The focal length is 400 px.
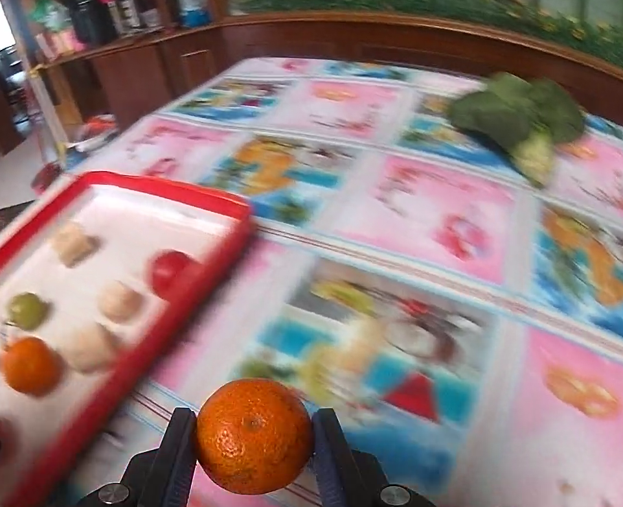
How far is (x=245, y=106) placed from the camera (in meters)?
0.467

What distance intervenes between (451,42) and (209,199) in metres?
1.043

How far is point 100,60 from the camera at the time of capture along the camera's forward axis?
53.00 inches

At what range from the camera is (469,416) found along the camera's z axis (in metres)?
0.174

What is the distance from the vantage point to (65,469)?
0.496 feet

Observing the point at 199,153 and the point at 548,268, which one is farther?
the point at 199,153

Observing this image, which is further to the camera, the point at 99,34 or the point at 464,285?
the point at 99,34

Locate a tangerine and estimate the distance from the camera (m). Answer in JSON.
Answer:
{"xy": [254, 436], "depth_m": 0.099}

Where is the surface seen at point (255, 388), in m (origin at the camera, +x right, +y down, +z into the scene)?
(-0.016, 0.039, 0.111)

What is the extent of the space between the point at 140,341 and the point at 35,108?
227.8 cm

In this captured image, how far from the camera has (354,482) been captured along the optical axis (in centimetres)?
7.9

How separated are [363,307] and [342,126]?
0.807ft

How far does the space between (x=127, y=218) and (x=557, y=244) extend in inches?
13.65

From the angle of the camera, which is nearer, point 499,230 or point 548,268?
point 548,268

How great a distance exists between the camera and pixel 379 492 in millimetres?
74

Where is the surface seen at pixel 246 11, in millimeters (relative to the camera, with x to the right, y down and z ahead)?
(-192, -877, 1232)

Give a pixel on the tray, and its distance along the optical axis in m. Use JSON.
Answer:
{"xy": [187, 297], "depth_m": 0.213}

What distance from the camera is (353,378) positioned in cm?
19.5

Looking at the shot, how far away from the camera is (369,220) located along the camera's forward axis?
287mm
